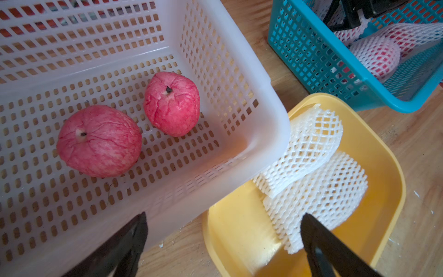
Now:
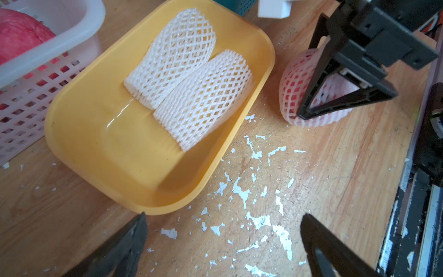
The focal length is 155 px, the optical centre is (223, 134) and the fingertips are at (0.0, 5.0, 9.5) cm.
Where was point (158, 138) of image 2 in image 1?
[260, 220]
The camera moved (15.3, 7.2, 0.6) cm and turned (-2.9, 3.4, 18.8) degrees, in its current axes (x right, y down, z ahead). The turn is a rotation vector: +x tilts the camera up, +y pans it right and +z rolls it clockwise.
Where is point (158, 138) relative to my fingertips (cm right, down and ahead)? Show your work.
Same point in image 1: (260, 220)
Lens distortion: small
With the camera's turn undone = (260, 220) rotated by (2.9, -3.4, -18.8) degrees = (273, 195)
Shift in x = 273 - 158 = 115 px
Pixels from centre = 273 - 223 = 50 px
Depth = (focal length * move right - pixels from centre * move ahead) / shift = (155 * 15.3 - 50 * 0.6) / 115 = (2371.5 - 30) / 115 = 2341.5 / 115 = 20.4 cm
Right of the camera = (x - centre x) * depth / focal length = (158 - 223) * 20.4 / 155 = -8.6 cm
Down from the camera = (y - centre y) * depth / focal length = (138 - 134) * 20.4 / 155 = 0.5 cm
Offset = (right, down, depth) - fingertips = (-8.6, 0.5, 20.4) - (0.0, 5.0, 9.5) = (-8.6, -4.5, 10.9) cm
Would the fingertips close on that exact spot? no
